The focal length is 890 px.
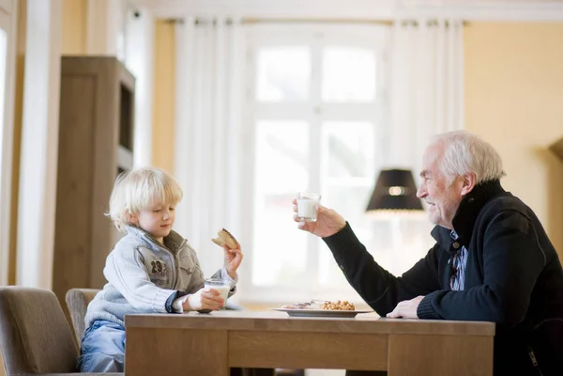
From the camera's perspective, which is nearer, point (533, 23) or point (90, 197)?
point (90, 197)

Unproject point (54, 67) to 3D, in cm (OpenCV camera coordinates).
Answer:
(-112, -59, 437)

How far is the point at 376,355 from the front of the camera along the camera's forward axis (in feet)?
6.23

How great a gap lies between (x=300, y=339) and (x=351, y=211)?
4.93 metres

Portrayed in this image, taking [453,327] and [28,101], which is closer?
[453,327]

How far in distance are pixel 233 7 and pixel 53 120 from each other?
9.36 feet

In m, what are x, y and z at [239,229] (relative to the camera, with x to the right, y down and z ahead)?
(-0.31, 0.31, 6.67)

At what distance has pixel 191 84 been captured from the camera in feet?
22.5

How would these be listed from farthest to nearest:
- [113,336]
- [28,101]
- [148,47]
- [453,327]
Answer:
[148,47] → [28,101] → [113,336] → [453,327]

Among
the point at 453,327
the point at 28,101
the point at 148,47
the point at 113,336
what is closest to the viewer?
the point at 453,327

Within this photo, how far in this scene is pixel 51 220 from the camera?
4.32 m

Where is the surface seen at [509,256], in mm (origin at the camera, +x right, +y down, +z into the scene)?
(543, 162, 2105)

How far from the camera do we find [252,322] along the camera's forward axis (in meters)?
1.90

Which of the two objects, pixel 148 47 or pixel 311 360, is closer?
pixel 311 360

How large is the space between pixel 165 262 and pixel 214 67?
14.6 feet

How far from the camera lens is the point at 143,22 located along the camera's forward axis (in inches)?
264

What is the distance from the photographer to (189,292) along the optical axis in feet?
8.73

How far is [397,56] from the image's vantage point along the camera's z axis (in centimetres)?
679

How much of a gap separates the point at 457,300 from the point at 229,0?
16.7ft

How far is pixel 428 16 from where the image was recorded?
6789 millimetres

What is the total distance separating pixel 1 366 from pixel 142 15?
349 cm

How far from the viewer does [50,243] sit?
4.30 m

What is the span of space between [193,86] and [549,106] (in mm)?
2751
